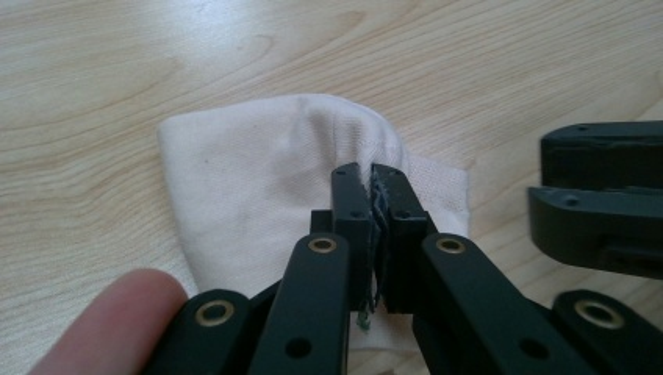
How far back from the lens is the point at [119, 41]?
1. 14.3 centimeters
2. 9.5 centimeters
1
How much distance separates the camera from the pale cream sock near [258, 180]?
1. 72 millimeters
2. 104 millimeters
2
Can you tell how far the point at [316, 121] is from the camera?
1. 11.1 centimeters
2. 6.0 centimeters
1
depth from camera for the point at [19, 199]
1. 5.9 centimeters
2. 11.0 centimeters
2
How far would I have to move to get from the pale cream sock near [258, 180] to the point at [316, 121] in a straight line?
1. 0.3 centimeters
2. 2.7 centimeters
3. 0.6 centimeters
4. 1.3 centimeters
2
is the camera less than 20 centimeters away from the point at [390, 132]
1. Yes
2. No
1
